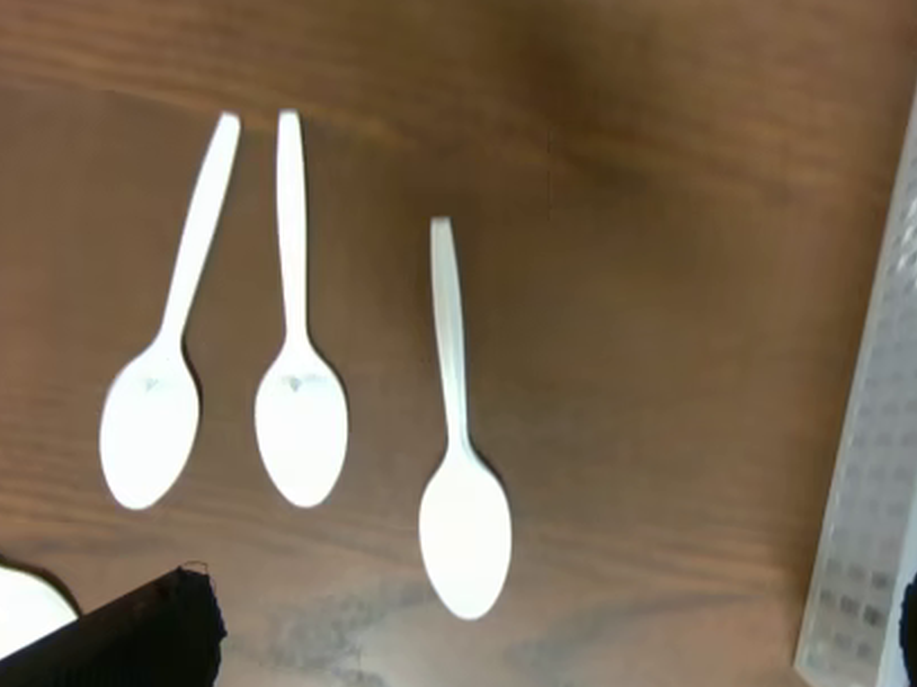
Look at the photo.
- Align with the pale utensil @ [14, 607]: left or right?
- Left!
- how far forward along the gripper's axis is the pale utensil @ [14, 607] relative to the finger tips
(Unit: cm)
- About 14.1 cm, forward only.
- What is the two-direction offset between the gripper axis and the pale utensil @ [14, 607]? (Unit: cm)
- You'd move 21.3 cm left and 14.3 cm down.
